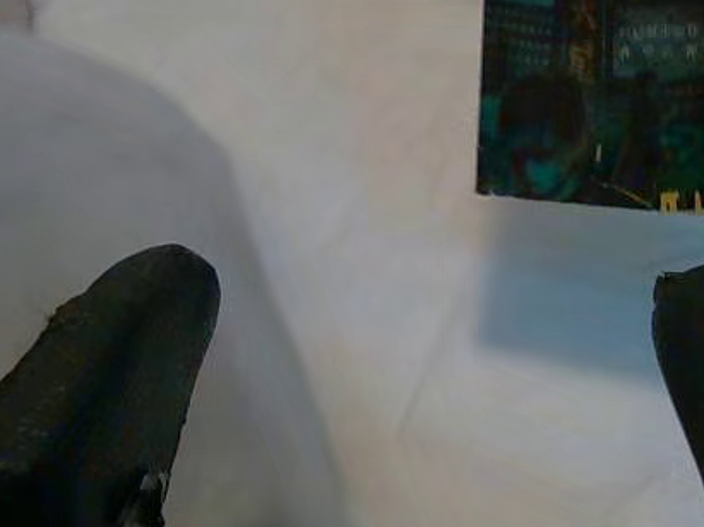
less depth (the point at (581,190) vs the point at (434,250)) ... the point at (581,190)
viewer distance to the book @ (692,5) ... 220mm
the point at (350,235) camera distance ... 438mm
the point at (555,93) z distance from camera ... 246mm
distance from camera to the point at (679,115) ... 231mm
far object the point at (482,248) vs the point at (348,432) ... the point at (482,248)
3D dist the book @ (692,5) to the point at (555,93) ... 51mm
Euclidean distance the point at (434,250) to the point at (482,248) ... 28mm
